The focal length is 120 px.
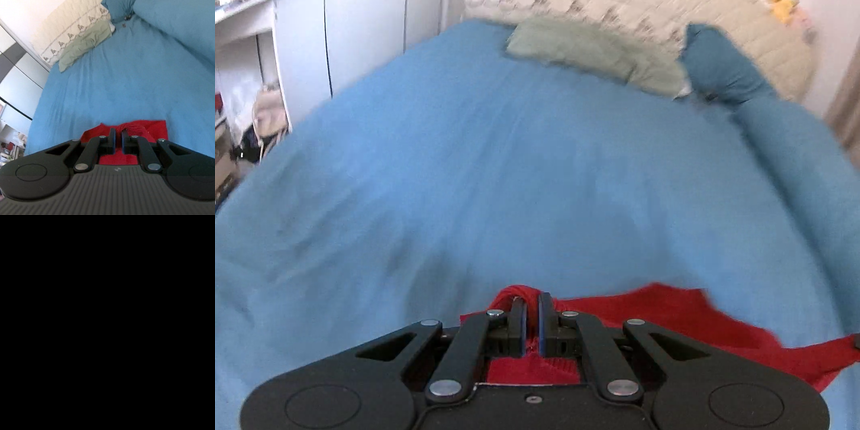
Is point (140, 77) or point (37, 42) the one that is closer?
point (140, 77)

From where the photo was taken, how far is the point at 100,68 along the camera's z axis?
2.206 feet

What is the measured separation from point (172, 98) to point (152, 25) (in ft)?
1.820

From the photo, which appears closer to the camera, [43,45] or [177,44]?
[177,44]

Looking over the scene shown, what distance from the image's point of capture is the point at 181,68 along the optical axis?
0.333 meters

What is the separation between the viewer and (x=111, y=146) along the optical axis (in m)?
0.091

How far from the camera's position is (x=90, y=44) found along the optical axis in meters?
0.911

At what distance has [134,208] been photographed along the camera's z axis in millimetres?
33

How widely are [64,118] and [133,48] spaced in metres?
0.520

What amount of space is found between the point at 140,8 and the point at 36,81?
142.6 centimetres

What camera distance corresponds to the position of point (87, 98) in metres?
0.590

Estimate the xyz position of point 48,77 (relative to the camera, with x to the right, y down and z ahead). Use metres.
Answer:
(-0.686, -0.340, 1.281)

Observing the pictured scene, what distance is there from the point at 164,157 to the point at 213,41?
0.304 m

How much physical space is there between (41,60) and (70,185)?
1.857 meters

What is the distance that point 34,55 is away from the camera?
142.1cm

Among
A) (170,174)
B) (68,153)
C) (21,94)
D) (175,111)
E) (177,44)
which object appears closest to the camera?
(170,174)

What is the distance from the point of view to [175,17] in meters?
0.281

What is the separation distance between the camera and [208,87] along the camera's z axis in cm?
24.5

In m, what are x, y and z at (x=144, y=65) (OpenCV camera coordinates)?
(0.148, -0.173, 0.463)

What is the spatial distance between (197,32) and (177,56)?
0.154 metres

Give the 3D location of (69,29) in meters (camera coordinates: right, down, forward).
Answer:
(-0.439, -0.850, 1.106)

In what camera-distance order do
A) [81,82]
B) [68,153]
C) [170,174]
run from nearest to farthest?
[170,174]
[68,153]
[81,82]

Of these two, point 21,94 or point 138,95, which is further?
point 21,94
